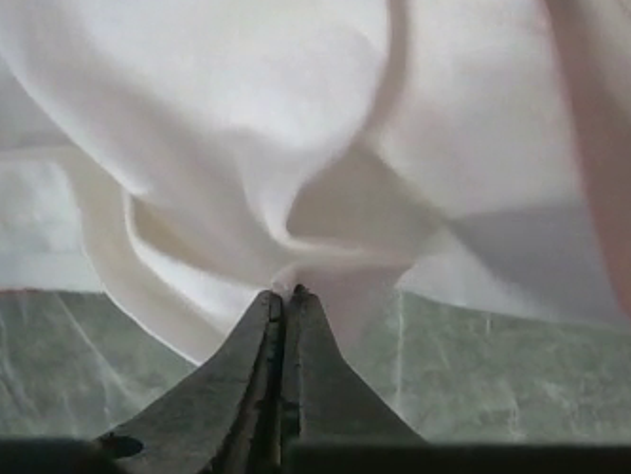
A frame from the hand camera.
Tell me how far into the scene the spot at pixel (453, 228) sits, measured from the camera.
0.169 m.
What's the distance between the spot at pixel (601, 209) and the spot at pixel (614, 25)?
0.034 m.
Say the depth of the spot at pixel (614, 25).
0.136 m.
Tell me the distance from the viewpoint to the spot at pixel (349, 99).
0.166 m.
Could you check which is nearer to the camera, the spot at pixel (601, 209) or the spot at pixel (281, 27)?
The spot at pixel (601, 209).
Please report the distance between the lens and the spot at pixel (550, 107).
0.141 m.
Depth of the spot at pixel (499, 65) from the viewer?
0.145 m.
